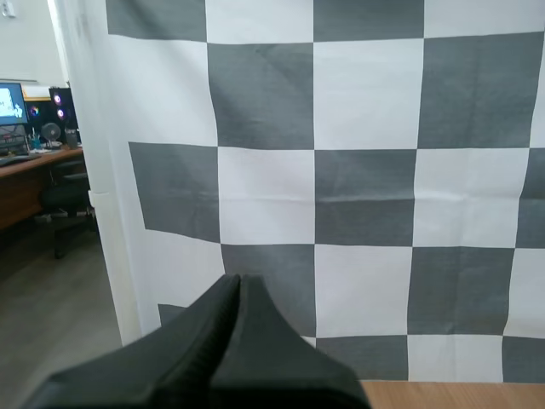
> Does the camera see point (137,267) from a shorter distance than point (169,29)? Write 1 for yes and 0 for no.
0
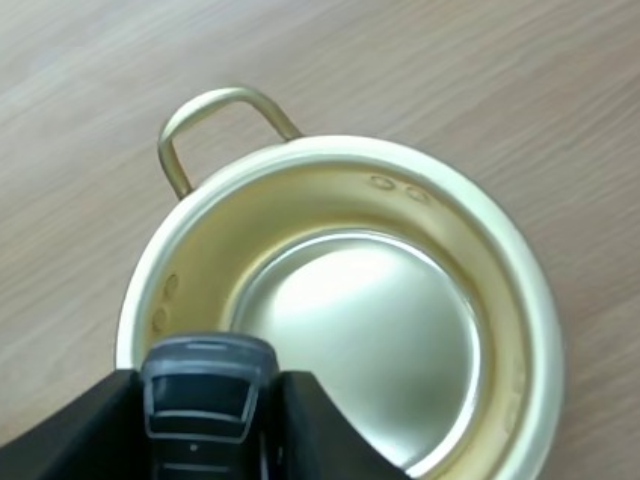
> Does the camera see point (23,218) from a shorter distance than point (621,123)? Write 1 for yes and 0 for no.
0
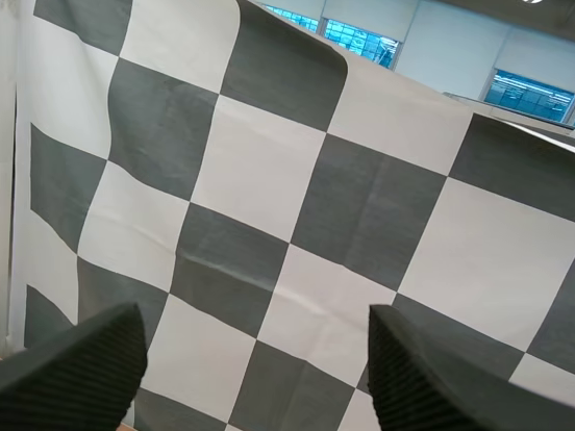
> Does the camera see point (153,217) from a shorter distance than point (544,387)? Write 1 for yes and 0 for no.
0
